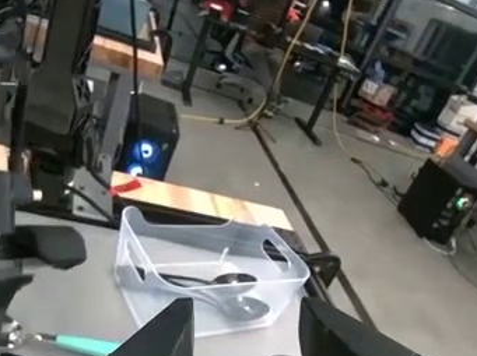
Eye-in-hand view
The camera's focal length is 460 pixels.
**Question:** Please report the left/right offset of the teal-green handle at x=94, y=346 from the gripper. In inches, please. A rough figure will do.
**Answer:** left 5 in

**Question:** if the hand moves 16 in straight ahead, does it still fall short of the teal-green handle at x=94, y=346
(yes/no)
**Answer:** no

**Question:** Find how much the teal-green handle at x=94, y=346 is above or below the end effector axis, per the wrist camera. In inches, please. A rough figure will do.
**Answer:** down 7 in

